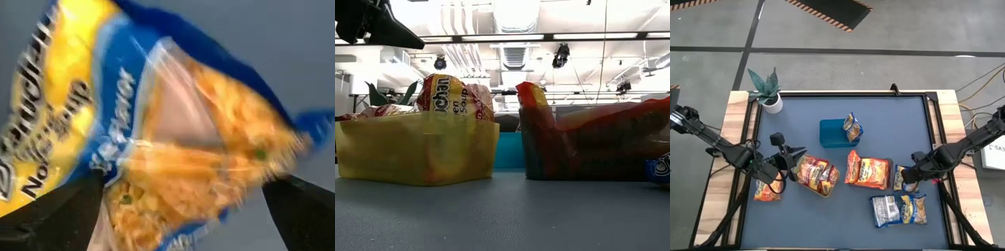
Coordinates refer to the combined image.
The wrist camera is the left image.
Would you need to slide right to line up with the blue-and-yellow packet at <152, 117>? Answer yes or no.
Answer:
No.
